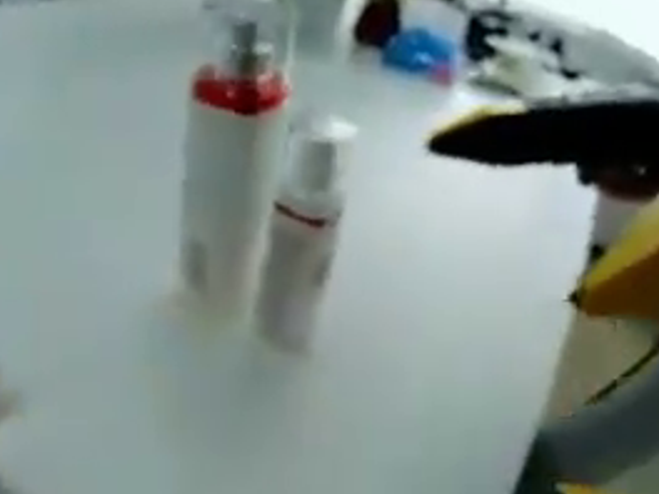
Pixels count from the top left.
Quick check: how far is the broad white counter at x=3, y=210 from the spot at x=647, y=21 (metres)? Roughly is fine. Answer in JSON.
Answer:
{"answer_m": 2.23}
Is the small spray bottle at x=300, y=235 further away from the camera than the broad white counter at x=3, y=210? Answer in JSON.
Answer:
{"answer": false}
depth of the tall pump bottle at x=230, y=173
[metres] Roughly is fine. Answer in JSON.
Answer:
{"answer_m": 0.25}
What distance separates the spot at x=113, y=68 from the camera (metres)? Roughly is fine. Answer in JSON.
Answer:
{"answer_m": 0.61}
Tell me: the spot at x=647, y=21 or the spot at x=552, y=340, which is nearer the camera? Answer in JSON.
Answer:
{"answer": "spot at x=552, y=340"}
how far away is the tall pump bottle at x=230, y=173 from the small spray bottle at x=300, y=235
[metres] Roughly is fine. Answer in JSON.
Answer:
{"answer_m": 0.04}
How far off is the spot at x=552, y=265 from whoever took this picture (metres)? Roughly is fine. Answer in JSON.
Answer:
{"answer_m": 0.44}
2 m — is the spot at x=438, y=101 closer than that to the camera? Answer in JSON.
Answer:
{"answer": true}
